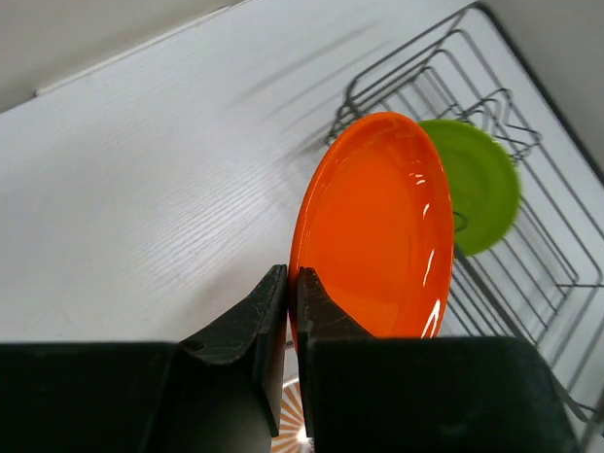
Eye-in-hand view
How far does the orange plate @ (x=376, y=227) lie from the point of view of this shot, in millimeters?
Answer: about 185 millimeters
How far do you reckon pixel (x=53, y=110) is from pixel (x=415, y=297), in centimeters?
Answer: about 33.9 centimeters
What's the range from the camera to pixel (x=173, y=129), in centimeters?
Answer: about 37.2 centimeters
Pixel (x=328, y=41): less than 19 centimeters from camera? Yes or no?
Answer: no
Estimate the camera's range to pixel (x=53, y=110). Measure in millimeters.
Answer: about 334 millimeters
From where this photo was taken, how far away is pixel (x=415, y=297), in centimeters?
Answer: about 20.8 centimeters
